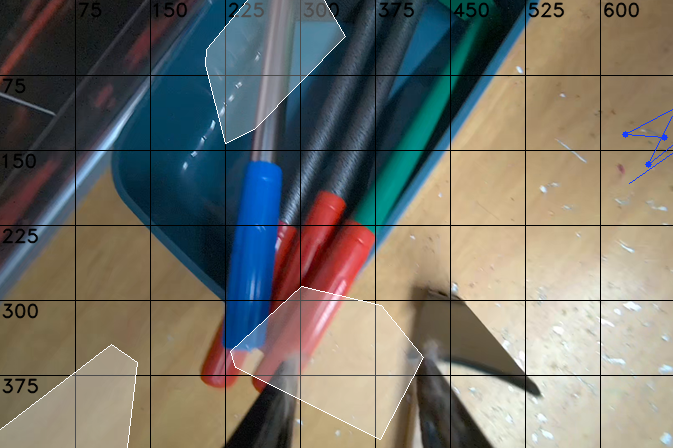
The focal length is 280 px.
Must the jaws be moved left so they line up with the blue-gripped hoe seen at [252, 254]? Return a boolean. True
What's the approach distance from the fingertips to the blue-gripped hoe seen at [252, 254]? 83 mm more.
